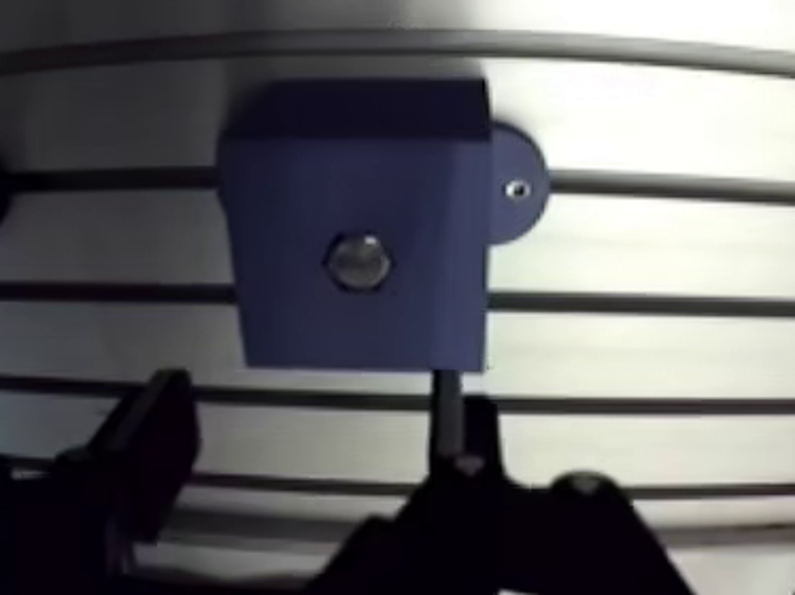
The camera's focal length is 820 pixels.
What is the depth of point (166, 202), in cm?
29.7
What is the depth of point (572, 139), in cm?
28.3
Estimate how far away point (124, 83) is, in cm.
27.3
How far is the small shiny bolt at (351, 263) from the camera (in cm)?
23.6
